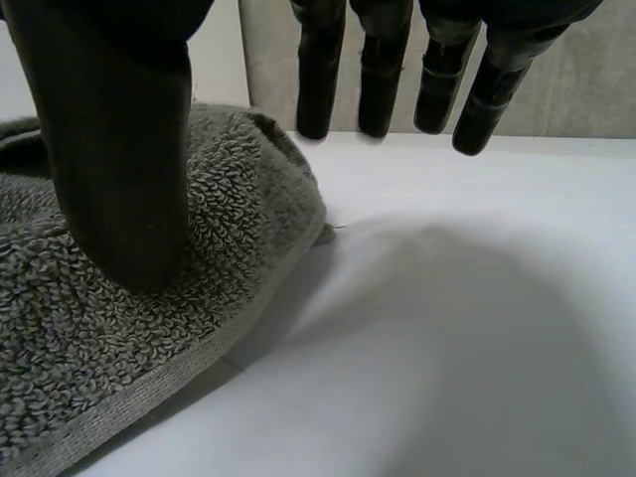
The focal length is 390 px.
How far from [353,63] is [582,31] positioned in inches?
13.01

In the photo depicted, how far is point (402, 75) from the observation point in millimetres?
616

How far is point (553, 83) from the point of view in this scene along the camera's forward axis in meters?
0.49

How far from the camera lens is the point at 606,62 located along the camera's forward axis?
17.83 inches

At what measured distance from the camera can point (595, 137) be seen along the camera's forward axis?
0.48m

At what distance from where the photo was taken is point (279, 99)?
31.64 inches

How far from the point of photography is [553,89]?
1.625 ft

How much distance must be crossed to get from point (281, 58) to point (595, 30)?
51.3cm

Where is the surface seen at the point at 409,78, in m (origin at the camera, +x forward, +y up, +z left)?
(0.611, 0.246, -0.149)

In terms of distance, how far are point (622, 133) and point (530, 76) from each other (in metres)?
0.13

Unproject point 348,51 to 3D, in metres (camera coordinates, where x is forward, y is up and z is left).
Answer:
(0.665, 0.314, -0.058)

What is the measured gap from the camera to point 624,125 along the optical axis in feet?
1.51

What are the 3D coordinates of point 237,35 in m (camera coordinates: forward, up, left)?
(0.785, 0.403, 0.156)

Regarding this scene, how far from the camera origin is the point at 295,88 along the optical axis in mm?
767

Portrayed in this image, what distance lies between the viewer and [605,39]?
1.469ft

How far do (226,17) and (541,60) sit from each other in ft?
1.87

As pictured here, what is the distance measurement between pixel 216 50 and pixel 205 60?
1.32 inches
